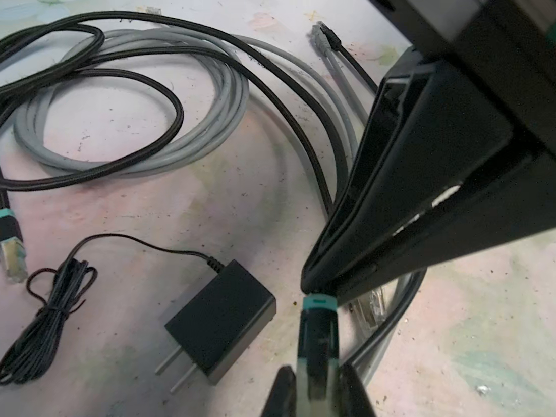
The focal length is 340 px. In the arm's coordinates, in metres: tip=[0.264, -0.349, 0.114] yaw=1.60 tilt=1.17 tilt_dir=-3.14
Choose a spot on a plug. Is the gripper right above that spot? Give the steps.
Plug: pixel (224, 316)
Spot straight below the gripper: (311, 380)
Offset right in the picture ≈ -0.041 m
Offset up in the picture ≈ 0.045 m
Picture right, in the arm's axes = (cos(yaw), sin(yaw)) = (cos(1.60), sin(1.60)) = (-0.029, 1.000)
Picture up, in the arm's axes = (-sin(yaw), cos(yaw)) = (-1.000, -0.029)
Move = offset right × picture right + offset up × picture up = -0.041 × (-0.029, 1.000) + 0.045 × (-1.000, -0.029) = (-0.044, -0.042) m
Target = tip + move = (0.264, -0.349) + (-0.044, -0.042) = (0.220, -0.391) m
Length of the move = √((-0.044)² + (-0.042)²) = 0.061 m
Lined up (within 0.02 m)? 0.061 ≥ 0.02, so no
